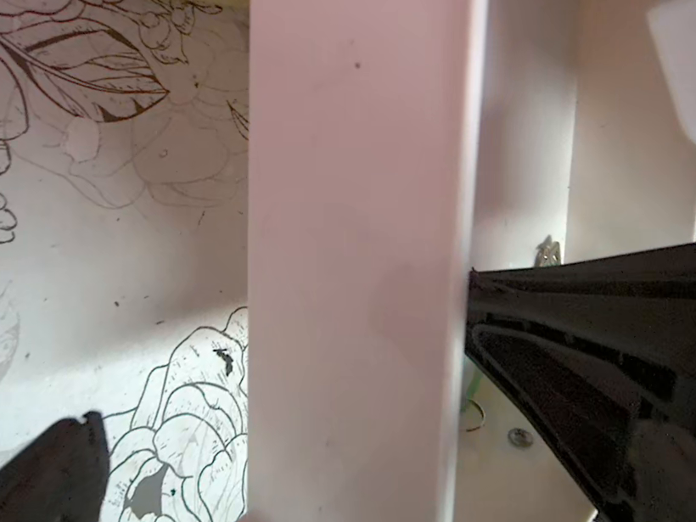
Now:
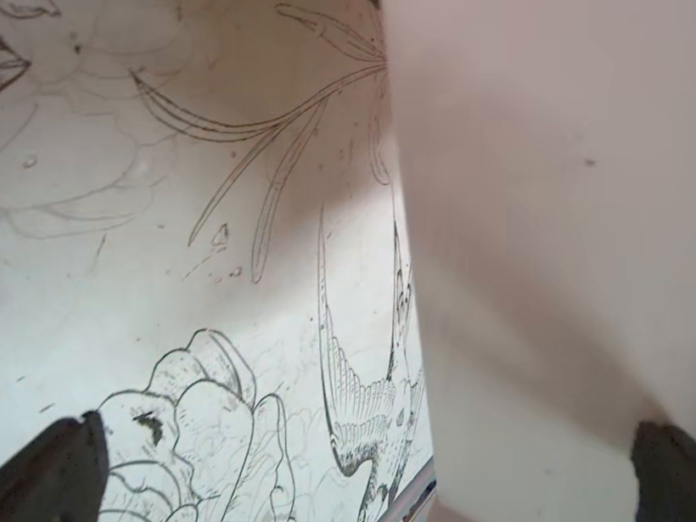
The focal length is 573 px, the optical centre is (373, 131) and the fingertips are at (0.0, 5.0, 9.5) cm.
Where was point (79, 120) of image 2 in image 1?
[194, 131]
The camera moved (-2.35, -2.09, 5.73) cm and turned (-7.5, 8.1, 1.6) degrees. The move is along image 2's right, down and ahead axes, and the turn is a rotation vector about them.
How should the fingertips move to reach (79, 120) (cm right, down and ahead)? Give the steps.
Same point in image 1: (194, 131)
Lens distortion: small
Corrected for the turn = (194, 131) rotated by (7.5, -8.1, -1.6) degrees = (97, 60)
Parallax in y = 60 - 120 = -60 px
Pixels from centre = 60 - 131 = -71 px
Depth = (focal length · move down - pixels from centre · move ahead) / parallax = (573 · (-2.09) - (-71) · 5.73) / (-60) = (-1197.57 - (-406.83)) / (-60) = -790.74 / (-60) = 13.2 cm
Right of the camera = (x - centre x) · depth / focal length = (79 - 373) · 13.2 / 573 = -6.8 cm
Down from the camera = (y - centre y) · depth / focal length = (120 - 131) · 13.2 / 573 = -0.3 cm
From the fingertips = (right, down, depth) - fingertips = (-6.8, -0.3, 13.2) - (0.0, 5.0, 9.5) = (-6.8, -5.3, 3.7) cm
Between the fingers? no
